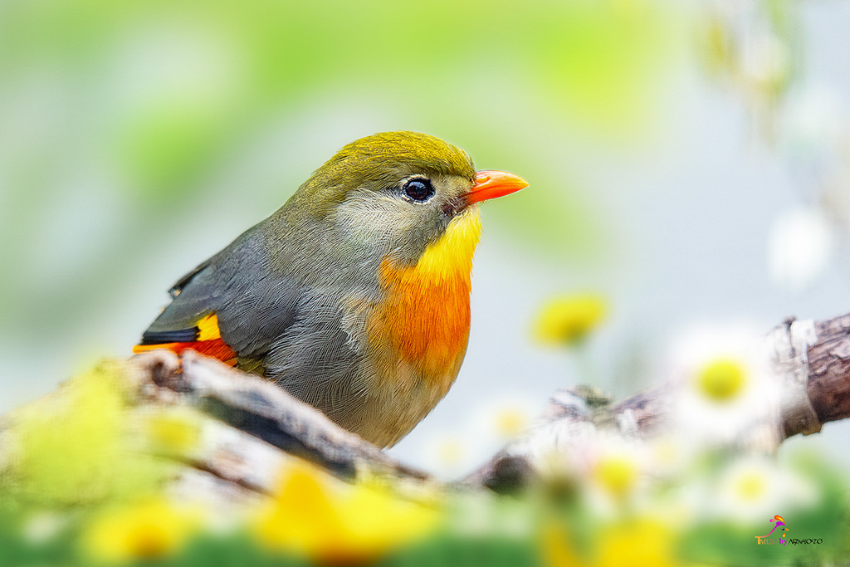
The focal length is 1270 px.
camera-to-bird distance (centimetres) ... 24.5
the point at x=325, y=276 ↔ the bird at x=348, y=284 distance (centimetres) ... 0.5
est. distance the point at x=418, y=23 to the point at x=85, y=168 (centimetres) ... 9.5
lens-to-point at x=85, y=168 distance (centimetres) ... 33.0
